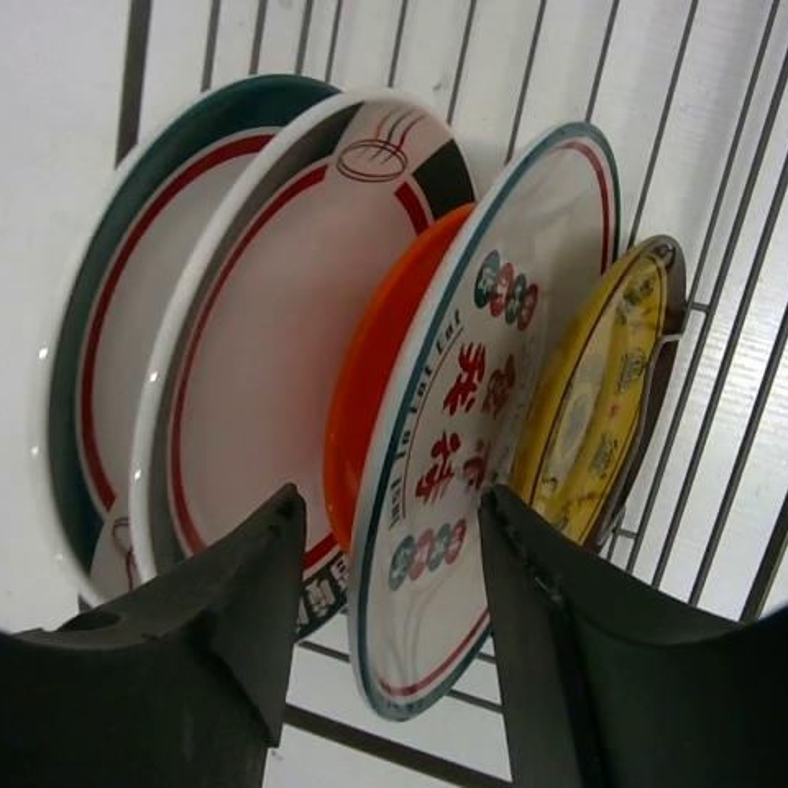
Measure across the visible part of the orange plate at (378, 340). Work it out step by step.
Physical span ≈ 9.6 cm
Edge pixels: (327, 509), (427, 231)
Span in the image = √((427 - 327)² + (509 - 231)²) = 295 px
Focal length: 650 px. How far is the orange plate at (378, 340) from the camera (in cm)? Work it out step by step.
Depth = focal length · physical span / span in the image = 650 · 9.6 / 295 = 21.2 cm
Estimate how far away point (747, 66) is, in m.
0.275
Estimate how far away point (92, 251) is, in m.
0.163
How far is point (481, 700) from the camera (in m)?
0.359
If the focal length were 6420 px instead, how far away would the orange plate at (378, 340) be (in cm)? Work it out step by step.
Depth = focal length · physical span / span in the image = 6420 · 9.6 / 295 = 208.9 cm
